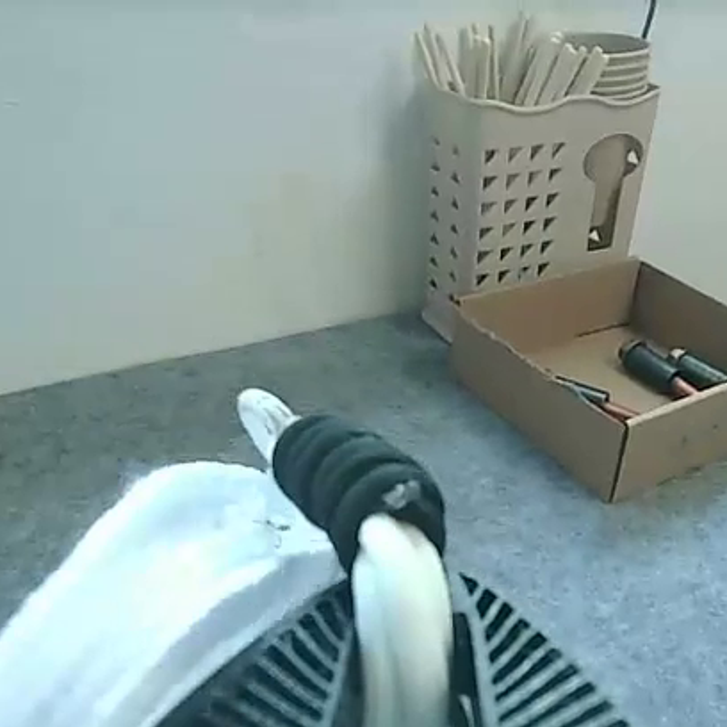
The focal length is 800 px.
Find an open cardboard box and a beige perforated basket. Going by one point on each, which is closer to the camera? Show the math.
Open cardboard box: at (720, 417), depth ~ 49.9 cm
Beige perforated basket: at (533, 196), depth ~ 57.0 cm
Depths: 49.9 < 57.0
Closer to the camera: open cardboard box
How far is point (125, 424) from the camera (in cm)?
48.4
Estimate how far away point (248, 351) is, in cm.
57.3
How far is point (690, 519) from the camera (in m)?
0.465
